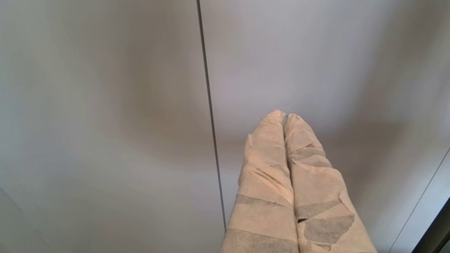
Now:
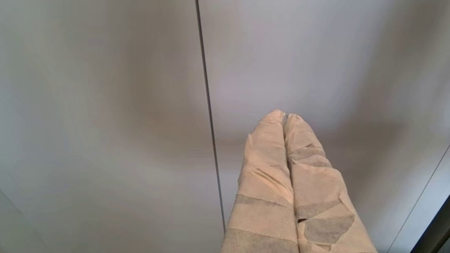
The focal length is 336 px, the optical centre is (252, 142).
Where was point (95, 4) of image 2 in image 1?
[96, 5]
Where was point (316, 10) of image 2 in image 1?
[317, 11]
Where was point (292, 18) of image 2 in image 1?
[292, 19]
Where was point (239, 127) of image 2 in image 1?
[239, 127]
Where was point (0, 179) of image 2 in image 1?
[1, 178]
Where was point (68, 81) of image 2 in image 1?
[69, 82]
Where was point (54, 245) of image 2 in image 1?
[55, 244]
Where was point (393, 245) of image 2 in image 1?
[394, 245]
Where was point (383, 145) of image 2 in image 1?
[384, 146]
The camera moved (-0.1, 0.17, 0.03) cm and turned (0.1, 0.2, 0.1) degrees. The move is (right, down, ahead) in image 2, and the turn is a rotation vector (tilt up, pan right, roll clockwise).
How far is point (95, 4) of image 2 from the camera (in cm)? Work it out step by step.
Match in image 1: (96, 5)
Lens distortion: small
With the camera's turn undone = (96, 5) rotated by (-0.1, -0.2, -0.1) degrees = (94, 6)
Shift in y = 6 − 4 = 2 px, too small to triangulate
Depth by eye ≈ 41.9 cm
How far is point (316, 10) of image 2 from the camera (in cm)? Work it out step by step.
Match in image 1: (317, 11)
Lens distortion: small
With the camera's turn undone = (317, 11) rotated by (-0.1, -0.2, -0.1) degrees = (316, 12)
Shift in y = 12 − 10 = 2 px, too small to triangulate
Depth by eye ≈ 43.0 cm
